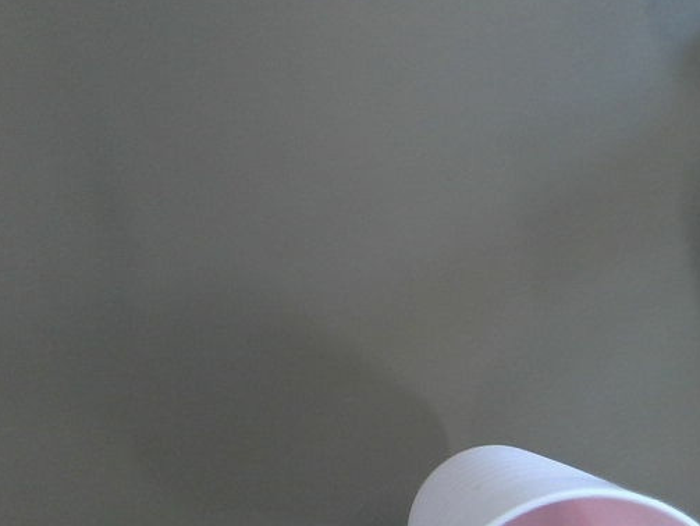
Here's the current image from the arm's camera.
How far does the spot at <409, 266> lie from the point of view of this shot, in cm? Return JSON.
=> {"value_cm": 25.4}
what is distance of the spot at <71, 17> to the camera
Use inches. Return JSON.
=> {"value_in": 9.7}
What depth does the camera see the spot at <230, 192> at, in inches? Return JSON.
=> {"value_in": 9.8}
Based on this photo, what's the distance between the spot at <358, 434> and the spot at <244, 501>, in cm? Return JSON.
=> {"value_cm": 4.9}
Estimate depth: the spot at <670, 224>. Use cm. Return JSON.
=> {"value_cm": 26.7}
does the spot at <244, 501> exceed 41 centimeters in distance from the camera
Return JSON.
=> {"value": false}
